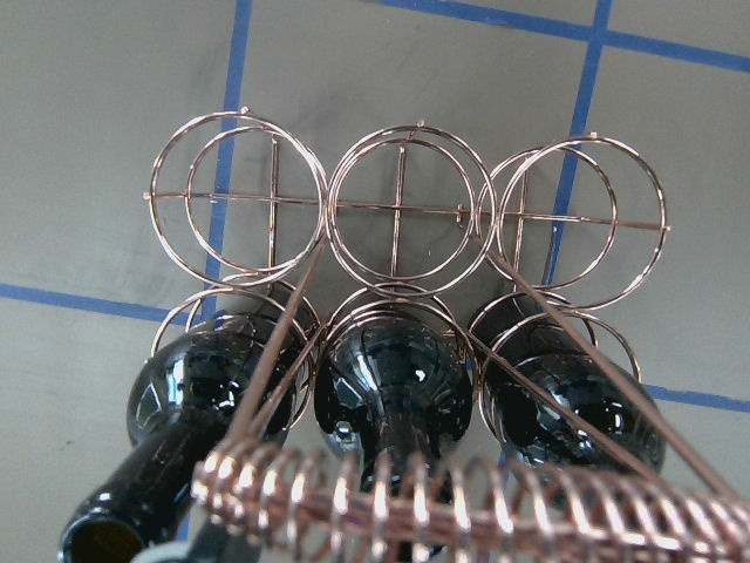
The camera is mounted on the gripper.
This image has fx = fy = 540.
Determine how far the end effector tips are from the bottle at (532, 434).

Around 4.0 inches to the bottle at (532, 434).

